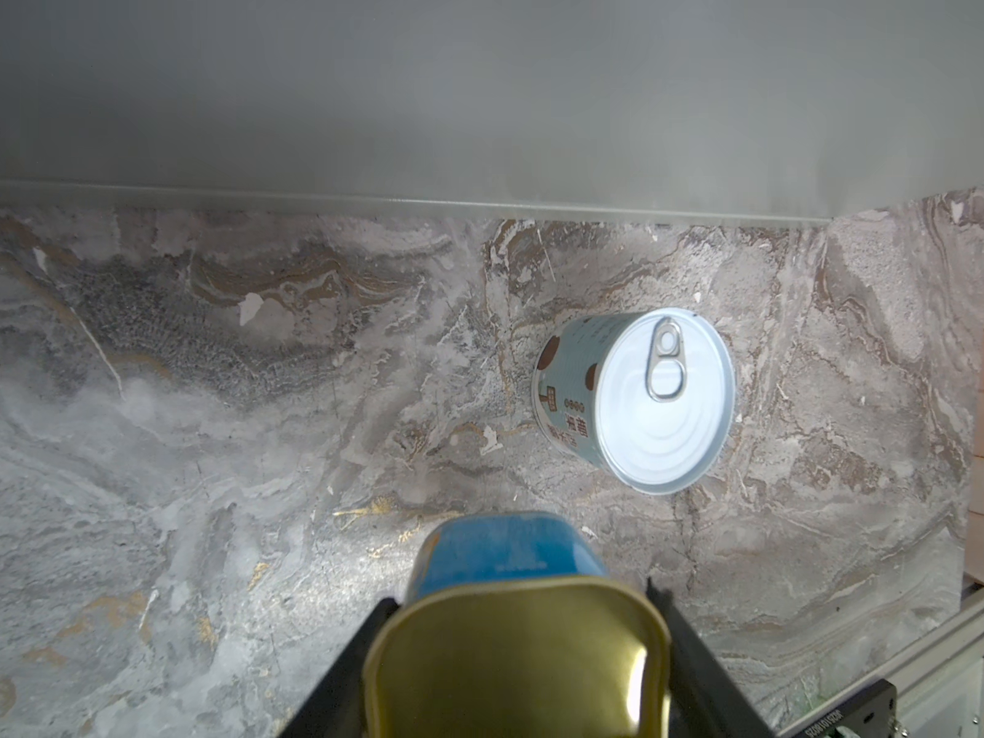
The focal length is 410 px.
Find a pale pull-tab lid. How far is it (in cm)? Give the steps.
Position in the image: (668, 362)
Endpoints: (666, 317), (666, 401)
Span in pixels = 401 - 317 = 84 px
Physical span ≈ 3.4 cm
Depth = focal length × physical span / span in pixels = 410 × 3.4 / 84 = 16.6 cm
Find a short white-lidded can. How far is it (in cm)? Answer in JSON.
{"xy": [631, 375], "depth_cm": 17.0}
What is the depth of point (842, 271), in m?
0.31
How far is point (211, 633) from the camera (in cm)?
17.2
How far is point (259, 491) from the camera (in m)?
0.17
